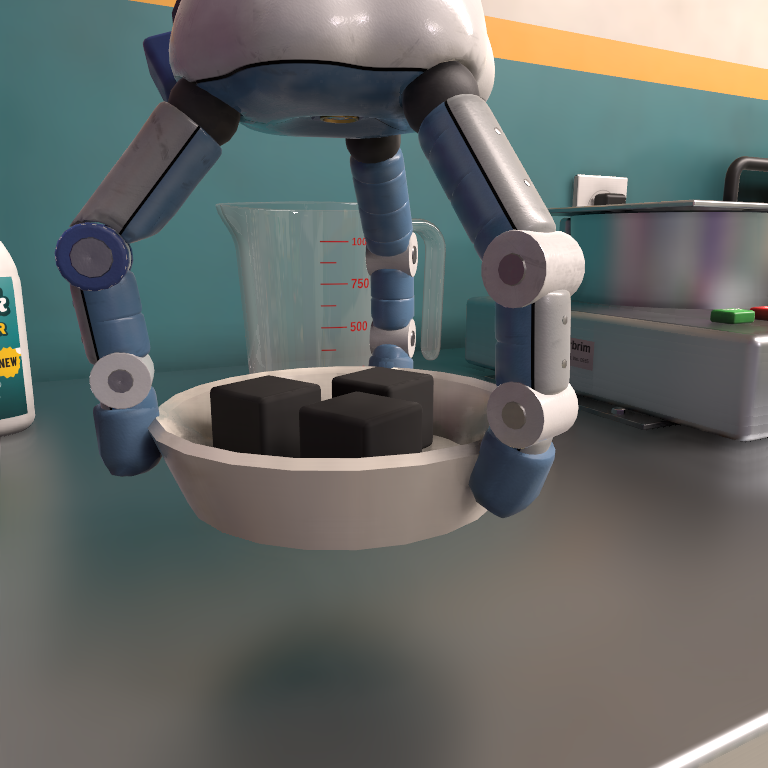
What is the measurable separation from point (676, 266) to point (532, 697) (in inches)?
16.98

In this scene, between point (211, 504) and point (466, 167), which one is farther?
point (211, 504)

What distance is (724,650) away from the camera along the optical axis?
20.3 centimetres

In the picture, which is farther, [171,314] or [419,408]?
[171,314]

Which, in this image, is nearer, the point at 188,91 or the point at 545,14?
the point at 188,91

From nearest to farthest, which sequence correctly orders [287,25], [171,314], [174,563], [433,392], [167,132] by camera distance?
[287,25]
[167,132]
[433,392]
[174,563]
[171,314]

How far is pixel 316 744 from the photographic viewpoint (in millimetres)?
164

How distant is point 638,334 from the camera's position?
0.455m

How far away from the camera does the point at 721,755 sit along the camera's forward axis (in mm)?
166

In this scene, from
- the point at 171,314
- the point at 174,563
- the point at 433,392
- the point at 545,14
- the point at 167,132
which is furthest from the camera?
the point at 545,14

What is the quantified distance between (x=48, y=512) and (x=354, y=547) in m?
0.199

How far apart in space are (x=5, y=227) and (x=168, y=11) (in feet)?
0.764

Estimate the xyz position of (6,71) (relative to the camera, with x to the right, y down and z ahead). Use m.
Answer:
(-0.302, -0.250, 0.530)

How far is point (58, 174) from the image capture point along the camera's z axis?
0.560 m

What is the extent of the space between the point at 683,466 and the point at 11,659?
329 millimetres

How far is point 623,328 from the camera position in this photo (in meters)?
0.467

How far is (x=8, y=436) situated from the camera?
1.375 feet

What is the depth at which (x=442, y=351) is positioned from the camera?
2.455 ft

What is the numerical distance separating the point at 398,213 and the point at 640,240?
357 mm

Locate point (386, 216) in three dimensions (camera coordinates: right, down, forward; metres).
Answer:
(0.001, -0.061, 0.241)

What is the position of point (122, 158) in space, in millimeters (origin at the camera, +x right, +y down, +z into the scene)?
(-69, -60, 175)

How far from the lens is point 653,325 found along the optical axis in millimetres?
446

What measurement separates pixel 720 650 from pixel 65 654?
199mm
